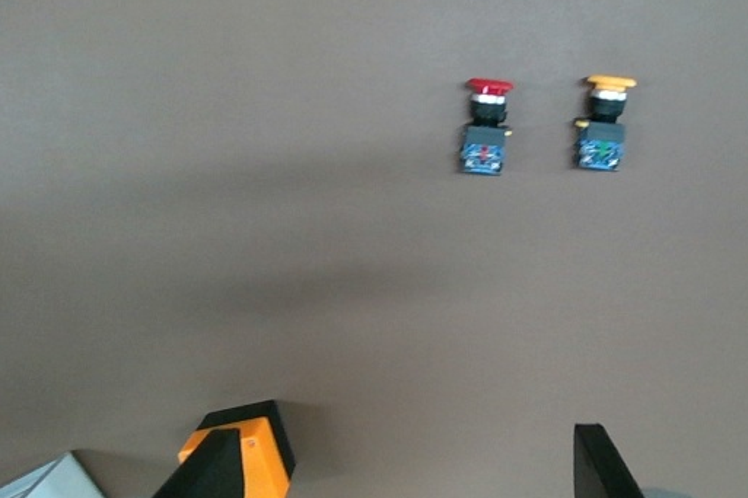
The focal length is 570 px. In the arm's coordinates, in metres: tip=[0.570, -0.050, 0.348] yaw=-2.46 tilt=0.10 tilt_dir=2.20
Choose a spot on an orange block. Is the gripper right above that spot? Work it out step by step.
Orange block: at (264, 472)
Spot straight below the gripper: (430, 214)
Error right in the image ≈ -0.150 m
Error up in the image ≈ -0.220 m
Image right, in the arm's axes = (cos(yaw), sin(yaw)) = (cos(-2.46), sin(-2.46)) = (-0.777, -0.630)
Image up, in the arm's axes = (-sin(yaw), cos(yaw)) = (0.630, -0.777)
Move = error right × image right + error up × image up = -0.150 × (-0.777, -0.630) + (-0.220) × (0.630, -0.777) = (-0.022, 0.265) m
Target = tip + move = (0.570, -0.050) + (-0.022, 0.265) = (0.548, 0.215) m
Distance to move = √((-0.022)² + 0.265²) = 0.266 m
Lined up (within 0.02 m)? 0.266 ≥ 0.02, so no
